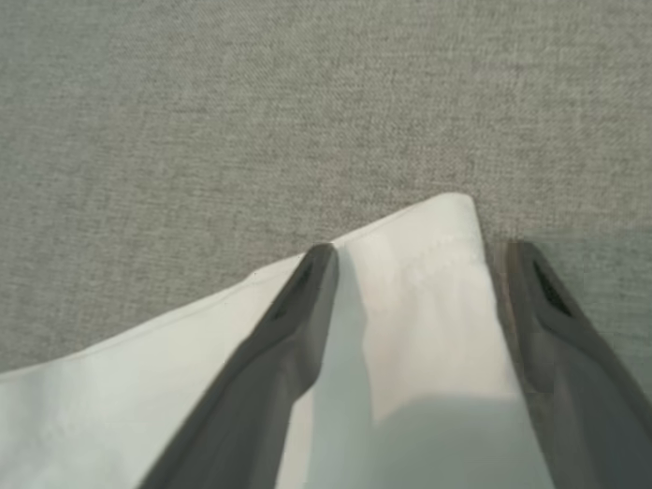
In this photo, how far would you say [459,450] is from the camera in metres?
0.10

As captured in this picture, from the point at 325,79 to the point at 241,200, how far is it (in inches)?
1.56

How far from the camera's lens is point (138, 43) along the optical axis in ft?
0.51

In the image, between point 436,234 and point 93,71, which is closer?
point 436,234

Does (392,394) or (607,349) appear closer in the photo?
(607,349)

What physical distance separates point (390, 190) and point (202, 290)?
0.06m

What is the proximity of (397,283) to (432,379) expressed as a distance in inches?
0.87

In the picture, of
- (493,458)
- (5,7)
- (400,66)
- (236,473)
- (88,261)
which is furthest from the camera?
(5,7)

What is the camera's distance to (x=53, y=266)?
0.15 m

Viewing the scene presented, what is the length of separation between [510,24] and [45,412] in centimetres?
15.6

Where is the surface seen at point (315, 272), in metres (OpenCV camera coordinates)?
(-0.002, 0.006, 0.098)

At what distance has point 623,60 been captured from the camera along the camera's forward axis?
95 mm

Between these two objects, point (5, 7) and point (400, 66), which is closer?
point (400, 66)

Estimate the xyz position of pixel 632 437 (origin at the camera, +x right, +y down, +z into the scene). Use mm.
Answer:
(42, 27, 58)

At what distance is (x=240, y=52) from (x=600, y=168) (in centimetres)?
10.3

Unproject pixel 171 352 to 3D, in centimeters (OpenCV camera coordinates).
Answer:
(-3.8, 2.7, 12.6)

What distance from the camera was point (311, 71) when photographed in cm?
12.7

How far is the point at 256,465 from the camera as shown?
0.228 feet

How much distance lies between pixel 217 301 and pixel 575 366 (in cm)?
8.6

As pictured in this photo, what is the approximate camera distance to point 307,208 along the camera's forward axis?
11.9 cm

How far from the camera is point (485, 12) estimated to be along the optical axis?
110 mm

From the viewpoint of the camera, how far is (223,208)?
129 mm

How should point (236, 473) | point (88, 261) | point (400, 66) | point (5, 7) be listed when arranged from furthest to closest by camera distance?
point (5, 7) > point (88, 261) > point (400, 66) > point (236, 473)
